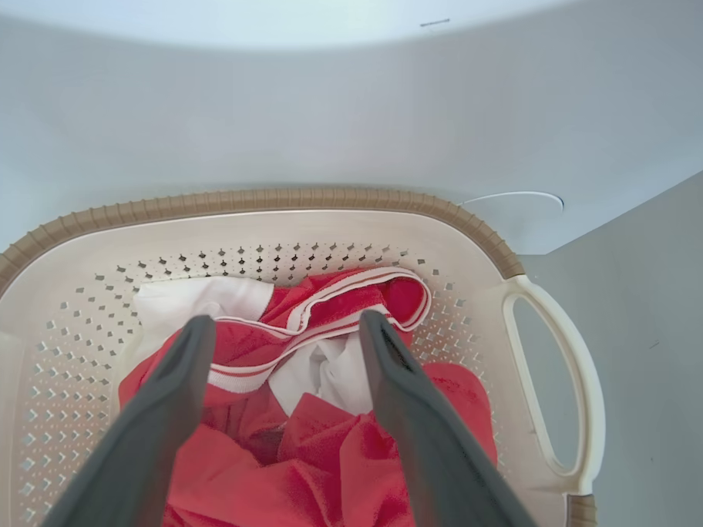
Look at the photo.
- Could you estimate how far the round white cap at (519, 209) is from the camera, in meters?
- 0.275 meters or so.
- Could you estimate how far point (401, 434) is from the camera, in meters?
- 0.074 meters or so.
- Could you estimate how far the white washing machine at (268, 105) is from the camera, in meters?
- 0.145 meters or so.
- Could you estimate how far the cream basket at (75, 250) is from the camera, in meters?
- 0.170 meters or so.
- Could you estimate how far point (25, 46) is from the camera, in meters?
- 0.100 meters or so.
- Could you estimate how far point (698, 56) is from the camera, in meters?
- 0.156 meters or so.
